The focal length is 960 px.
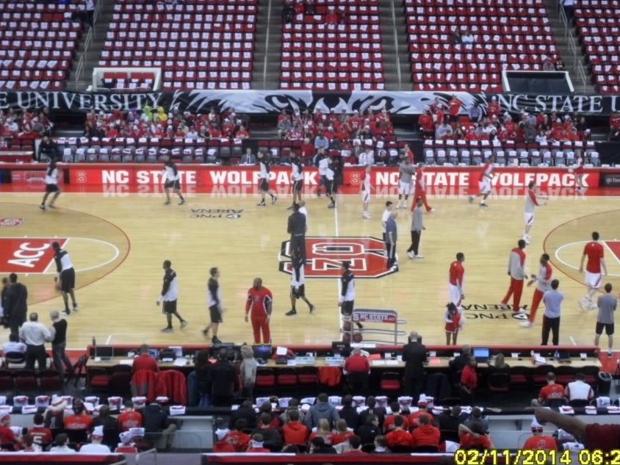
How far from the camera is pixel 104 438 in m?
12.6

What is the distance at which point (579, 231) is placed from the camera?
24473mm

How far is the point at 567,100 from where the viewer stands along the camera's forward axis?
31901 millimetres

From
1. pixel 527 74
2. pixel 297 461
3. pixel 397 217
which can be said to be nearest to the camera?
pixel 297 461

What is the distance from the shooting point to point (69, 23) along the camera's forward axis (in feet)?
120

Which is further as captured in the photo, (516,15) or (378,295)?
(516,15)

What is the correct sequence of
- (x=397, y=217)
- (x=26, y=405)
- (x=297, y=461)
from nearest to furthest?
(x=297, y=461)
(x=26, y=405)
(x=397, y=217)

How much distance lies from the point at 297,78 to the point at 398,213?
32.8 ft

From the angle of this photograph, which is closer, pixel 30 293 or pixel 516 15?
pixel 30 293

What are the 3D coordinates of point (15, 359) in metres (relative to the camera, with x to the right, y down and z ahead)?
(-4.86, 2.10, 15.96)

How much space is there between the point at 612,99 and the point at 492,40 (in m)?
5.78

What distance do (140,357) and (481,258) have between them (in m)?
10.0

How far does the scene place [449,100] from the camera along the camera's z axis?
31846mm

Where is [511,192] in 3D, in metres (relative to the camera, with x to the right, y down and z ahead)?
(6.07, -1.22, 28.68)

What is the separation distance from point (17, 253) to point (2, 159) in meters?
8.64

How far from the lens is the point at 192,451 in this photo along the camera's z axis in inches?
527

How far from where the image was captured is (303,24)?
36835 millimetres

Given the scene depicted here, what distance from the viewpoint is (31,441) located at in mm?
11802

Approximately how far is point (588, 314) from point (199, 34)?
71.1ft

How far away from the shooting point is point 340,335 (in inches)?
712

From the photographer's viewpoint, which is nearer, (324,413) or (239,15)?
(324,413)

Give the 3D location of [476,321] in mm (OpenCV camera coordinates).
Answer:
(3275, 1750, 18789)

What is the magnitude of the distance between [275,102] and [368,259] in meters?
11.4
